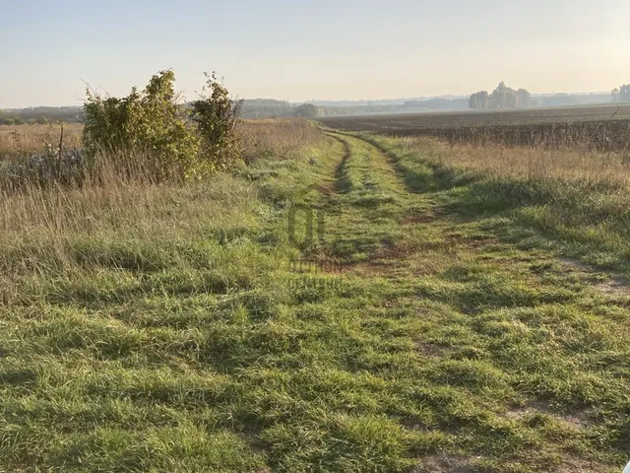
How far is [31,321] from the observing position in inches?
175

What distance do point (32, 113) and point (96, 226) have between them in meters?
70.2

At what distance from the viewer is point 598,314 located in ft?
15.1

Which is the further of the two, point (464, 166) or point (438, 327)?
point (464, 166)

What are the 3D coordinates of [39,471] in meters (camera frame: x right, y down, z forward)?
(-1.71, 1.46, 2.70)

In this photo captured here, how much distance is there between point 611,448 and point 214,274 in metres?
4.40

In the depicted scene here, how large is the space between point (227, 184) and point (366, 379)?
798 centimetres

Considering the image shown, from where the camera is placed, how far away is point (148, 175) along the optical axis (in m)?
9.56

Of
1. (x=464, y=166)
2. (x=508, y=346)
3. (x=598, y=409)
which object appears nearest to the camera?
(x=598, y=409)

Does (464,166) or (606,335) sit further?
(464,166)

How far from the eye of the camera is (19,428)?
302 centimetres

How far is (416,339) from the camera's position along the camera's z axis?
4.24 m

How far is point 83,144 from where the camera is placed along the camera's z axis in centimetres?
1002

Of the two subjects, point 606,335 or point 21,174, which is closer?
point 606,335

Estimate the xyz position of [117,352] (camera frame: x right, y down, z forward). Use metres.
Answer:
(-1.85, 1.08, 4.07)

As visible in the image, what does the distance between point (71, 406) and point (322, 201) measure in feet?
27.8

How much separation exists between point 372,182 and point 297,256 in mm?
6698

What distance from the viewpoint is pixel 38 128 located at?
24.5 metres

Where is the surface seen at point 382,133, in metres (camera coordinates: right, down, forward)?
(6.90, -10.53, 44.50)

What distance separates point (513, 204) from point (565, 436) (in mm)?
7395

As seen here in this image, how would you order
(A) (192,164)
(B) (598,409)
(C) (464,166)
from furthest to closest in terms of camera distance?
1. (C) (464,166)
2. (A) (192,164)
3. (B) (598,409)

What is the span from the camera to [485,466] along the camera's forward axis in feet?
8.73

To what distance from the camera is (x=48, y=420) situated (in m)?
3.12
